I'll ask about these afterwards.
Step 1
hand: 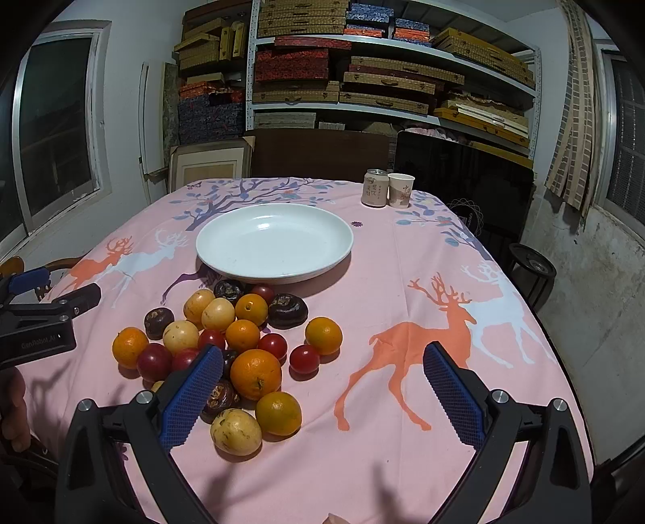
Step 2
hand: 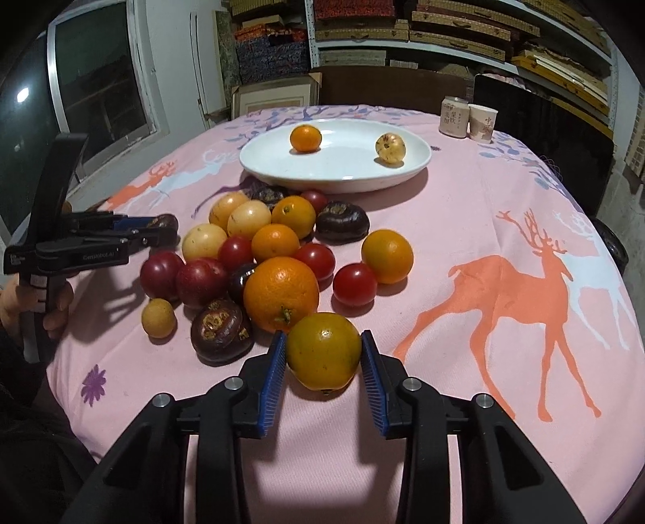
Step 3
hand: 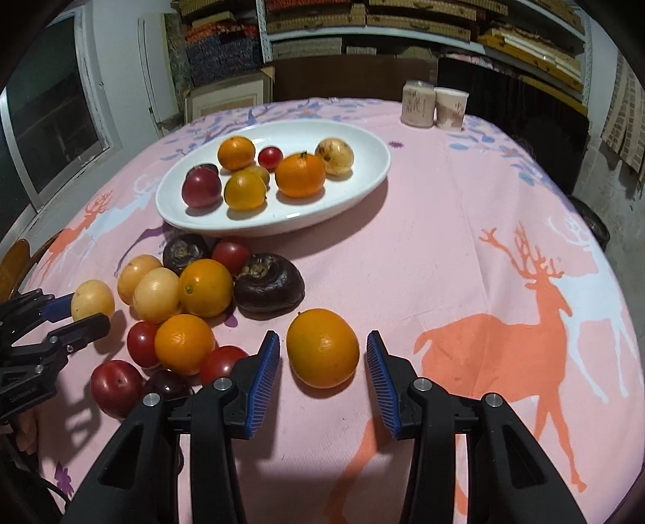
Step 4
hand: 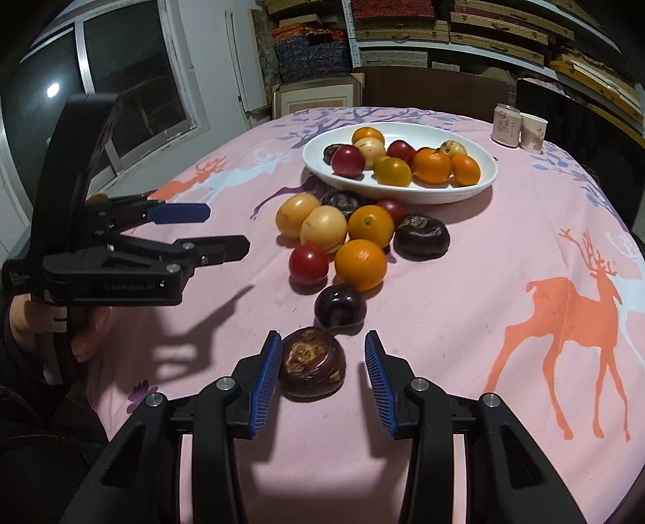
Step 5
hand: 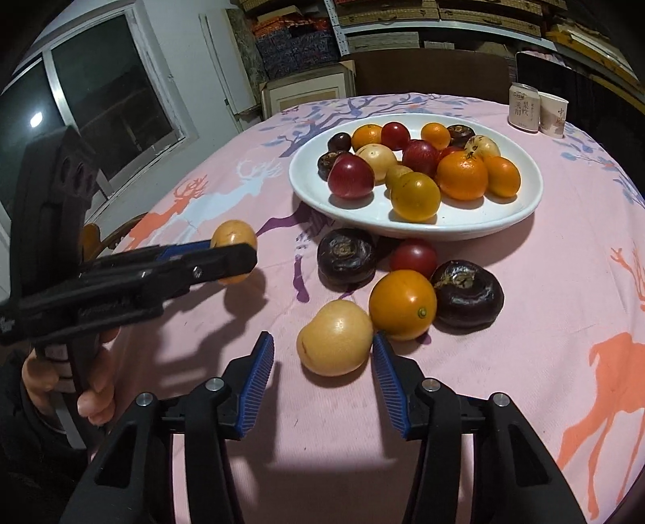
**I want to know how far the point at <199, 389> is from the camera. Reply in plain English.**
From where the picture was taken, the point at <199, 389> is about 7.1 centimeters away.

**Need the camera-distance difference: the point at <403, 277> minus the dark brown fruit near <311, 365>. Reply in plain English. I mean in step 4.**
Taking the dark brown fruit near <311, 365> as the reference, the point at <403, 277> is farther away by 5.5 centimeters.

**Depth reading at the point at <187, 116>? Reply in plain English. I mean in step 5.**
The point at <187, 116> lies at roughly 103.1 centimeters from the camera.

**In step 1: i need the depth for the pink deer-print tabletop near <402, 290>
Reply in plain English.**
Along the camera's viewing axis, the pink deer-print tabletop near <402, 290> is 33.5 centimeters out.

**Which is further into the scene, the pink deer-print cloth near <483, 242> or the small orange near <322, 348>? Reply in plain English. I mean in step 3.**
When the pink deer-print cloth near <483, 242> and the small orange near <322, 348> are compared by camera distance, the farther is the pink deer-print cloth.

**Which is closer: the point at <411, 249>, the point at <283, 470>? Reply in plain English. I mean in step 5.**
Looking at the point at <411, 249> and the point at <283, 470>, what sits nearer the lens is the point at <283, 470>.

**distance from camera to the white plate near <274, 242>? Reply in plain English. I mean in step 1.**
The estimated depth of the white plate near <274, 242> from the camera is 42.4 centimeters.

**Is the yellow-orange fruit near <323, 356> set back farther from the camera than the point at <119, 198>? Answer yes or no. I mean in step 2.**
no

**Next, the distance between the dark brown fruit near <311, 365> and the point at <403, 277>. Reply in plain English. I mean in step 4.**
The real-world distance between the dark brown fruit near <311, 365> and the point at <403, 277> is approximately 9.7 centimeters.

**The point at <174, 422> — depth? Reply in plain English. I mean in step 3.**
The camera is separated from the point at <174, 422> by 6.0 centimeters.

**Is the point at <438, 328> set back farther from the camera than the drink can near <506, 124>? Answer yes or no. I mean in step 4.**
no

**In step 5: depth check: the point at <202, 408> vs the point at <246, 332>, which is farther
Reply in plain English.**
Of the point at <202, 408> and the point at <246, 332>, the one farther from the camera is the point at <246, 332>.

